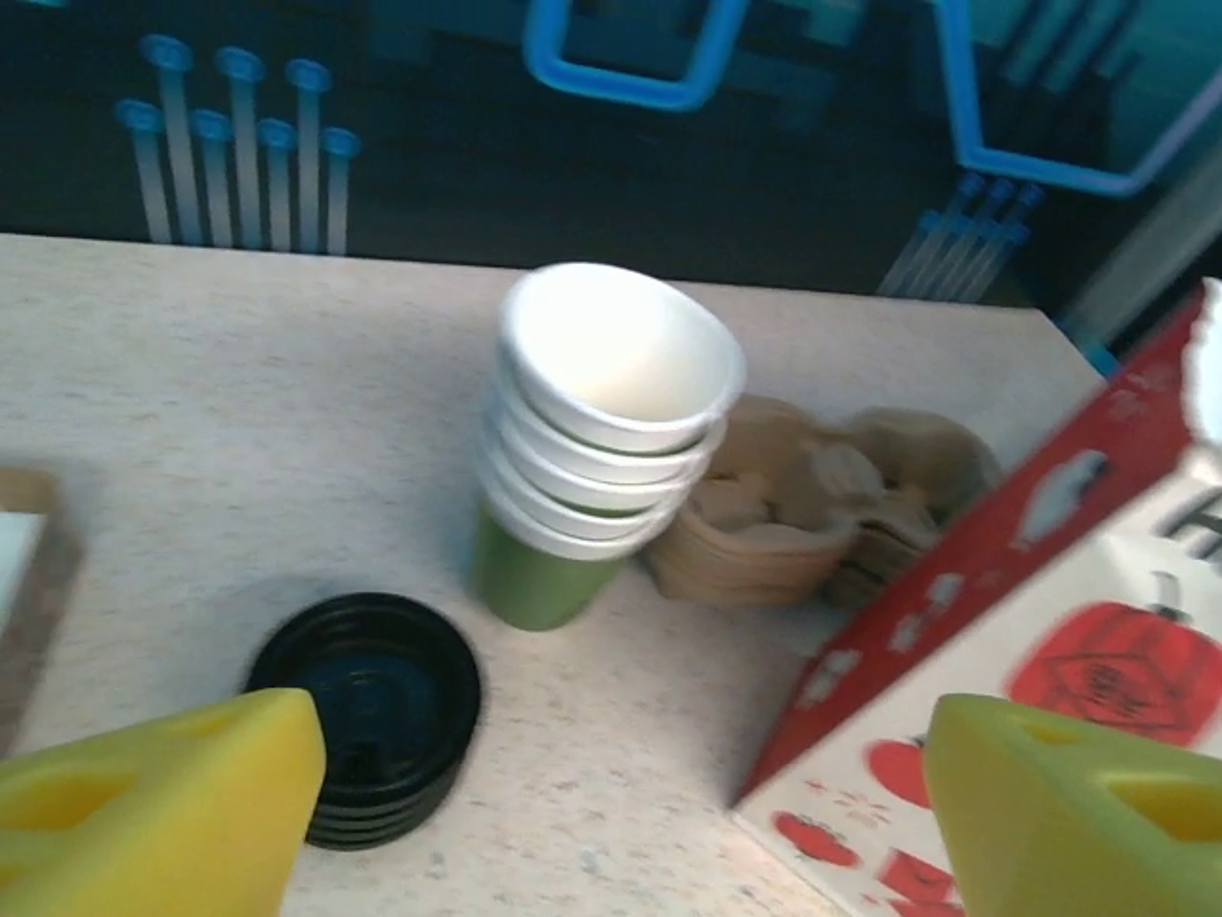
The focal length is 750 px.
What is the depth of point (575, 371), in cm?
29.7
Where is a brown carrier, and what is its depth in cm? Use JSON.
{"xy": [821, 501], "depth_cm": 38.5}
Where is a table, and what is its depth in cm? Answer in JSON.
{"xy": [191, 383], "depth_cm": 42.2}
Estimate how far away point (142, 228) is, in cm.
48.0
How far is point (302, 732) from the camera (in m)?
0.09
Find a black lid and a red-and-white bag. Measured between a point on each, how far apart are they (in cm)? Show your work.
Black lid: pixel (371, 709), depth ≈ 29.3 cm
Red-and-white bag: pixel (1039, 631), depth ≈ 20.7 cm
Difference in the image plane ≈ 22.1 cm
Depth difference = 29.3 − 20.7 = 8.6 cm
Straight-line distance = √(difference in the image plane² + depth difference²) = √(22.1² + 8.6²) = 23.7 cm
